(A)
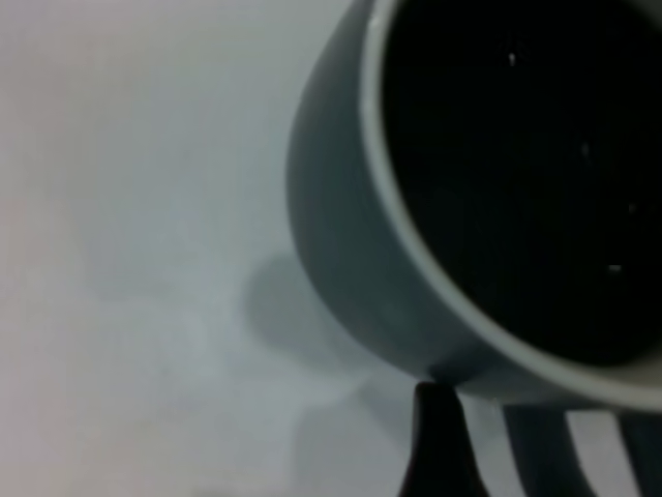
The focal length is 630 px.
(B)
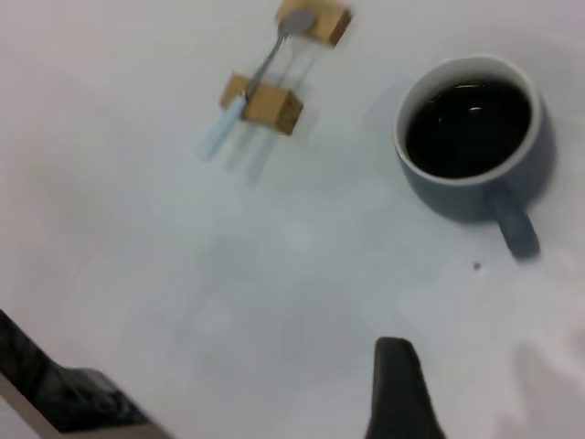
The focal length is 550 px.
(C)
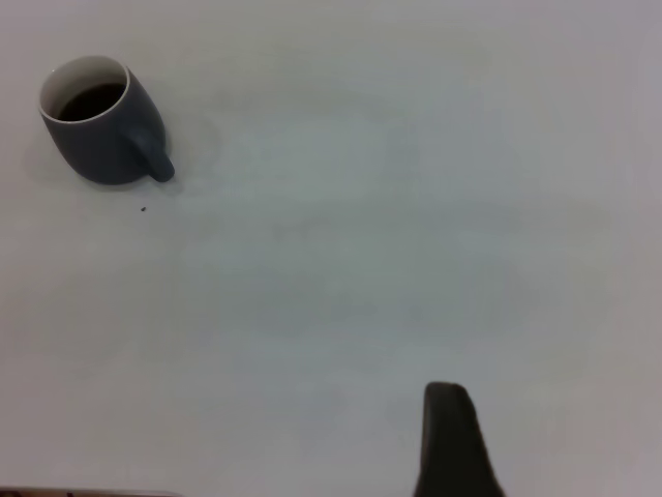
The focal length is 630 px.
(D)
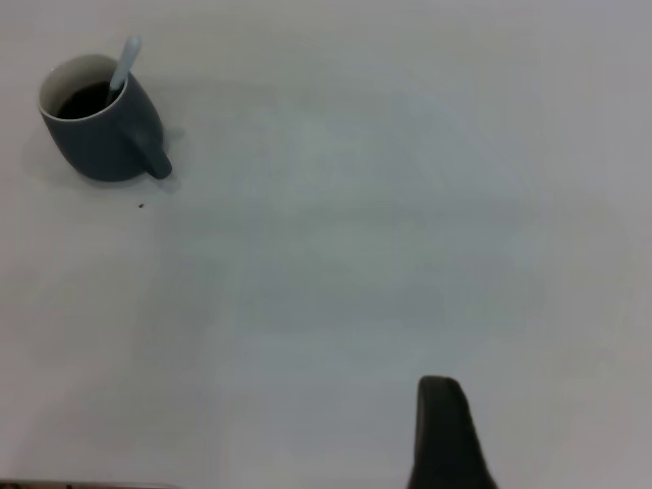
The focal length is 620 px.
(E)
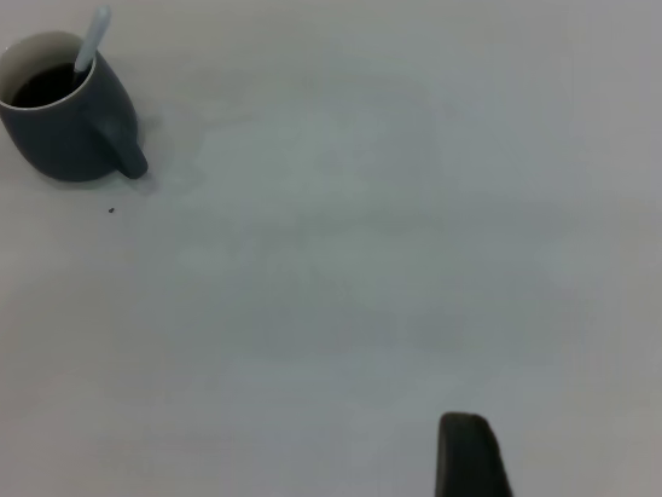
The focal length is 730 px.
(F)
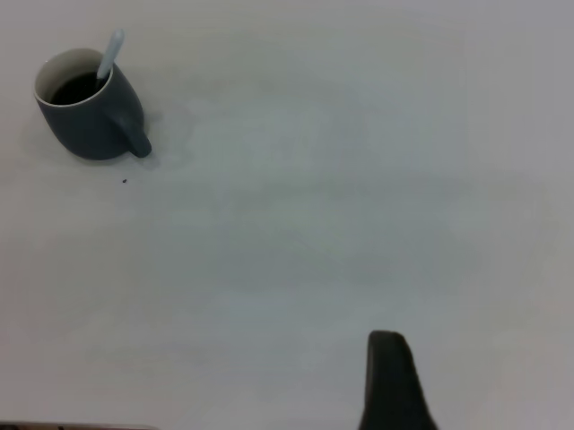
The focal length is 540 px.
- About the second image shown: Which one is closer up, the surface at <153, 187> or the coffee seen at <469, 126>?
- In the depth comparison of the surface at <153, 187> and the coffee seen at <469, 126>, the closer one is the coffee seen at <469, 126>.
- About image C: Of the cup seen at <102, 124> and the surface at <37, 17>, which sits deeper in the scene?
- Comparing the cup seen at <102, 124> with the surface at <37, 17>, the object at greater depth is the surface at <37, 17>.
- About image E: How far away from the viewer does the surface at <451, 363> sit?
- As far as I can tell, the surface at <451, 363> is 50.4 centimeters from the camera.
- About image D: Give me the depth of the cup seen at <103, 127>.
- The z-distance from the camera to the cup seen at <103, 127> is 54.2 centimeters.
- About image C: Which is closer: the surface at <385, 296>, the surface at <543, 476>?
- Out of the surface at <385, 296> and the surface at <543, 476>, closest to the camera is the surface at <543, 476>.
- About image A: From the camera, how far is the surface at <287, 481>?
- The photo places the surface at <287, 481> at a depth of 18.3 centimeters.
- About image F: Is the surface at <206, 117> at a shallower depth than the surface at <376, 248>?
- No.
